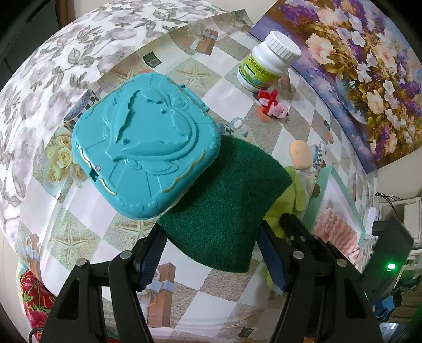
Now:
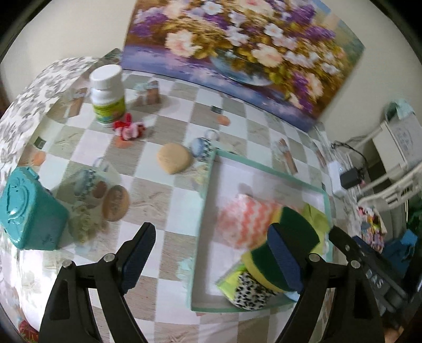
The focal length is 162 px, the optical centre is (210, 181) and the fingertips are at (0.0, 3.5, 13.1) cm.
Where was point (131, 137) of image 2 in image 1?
[276, 116]
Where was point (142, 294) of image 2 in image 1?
[243, 275]
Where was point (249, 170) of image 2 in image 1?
[337, 191]
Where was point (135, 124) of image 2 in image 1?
[282, 105]
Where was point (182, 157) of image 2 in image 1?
[309, 159]
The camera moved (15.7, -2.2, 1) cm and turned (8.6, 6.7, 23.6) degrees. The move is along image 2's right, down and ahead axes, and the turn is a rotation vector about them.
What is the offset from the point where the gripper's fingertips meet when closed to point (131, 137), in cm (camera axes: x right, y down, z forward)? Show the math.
In image 1: (276, 116)
Lens distortion: too large to triangulate
Estimated depth ≈ 22.6 cm
Right of the camera ≈ -12.4 cm
Down from the camera ≈ -6.9 cm
Offset = (right, down, depth) − fingertips = (-12.4, -6.9, 22.6) − (0.0, 3.5, 13.1) = (-12.4, -10.4, 9.5) cm
Between the fingers? no
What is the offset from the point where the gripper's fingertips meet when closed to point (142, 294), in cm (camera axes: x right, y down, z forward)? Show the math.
In image 1: (243, 275)
Lens distortion: too large to triangulate
Estimated depth ≈ 15.7 cm
Right of the camera ≈ -8.7 cm
Down from the camera ≈ 14.5 cm
Offset = (right, down, depth) − fingertips = (-8.7, 14.5, 15.7) − (0.0, 3.5, 13.1) = (-8.7, 11.0, 2.6) cm
Between the fingers? no
